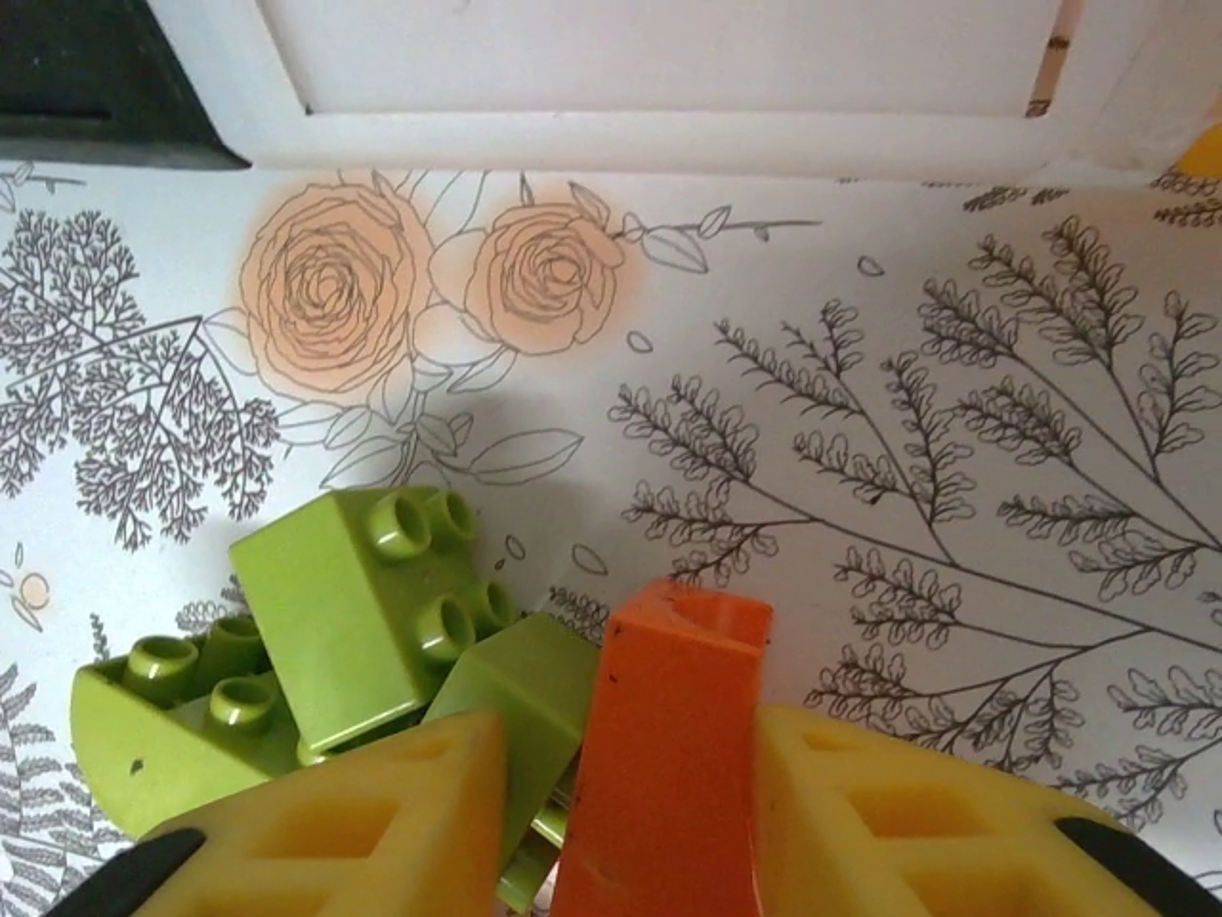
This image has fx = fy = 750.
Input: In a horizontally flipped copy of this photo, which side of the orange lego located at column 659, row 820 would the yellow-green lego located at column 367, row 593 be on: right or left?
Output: Right.
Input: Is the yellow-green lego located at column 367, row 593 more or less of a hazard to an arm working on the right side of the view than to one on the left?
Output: Less.
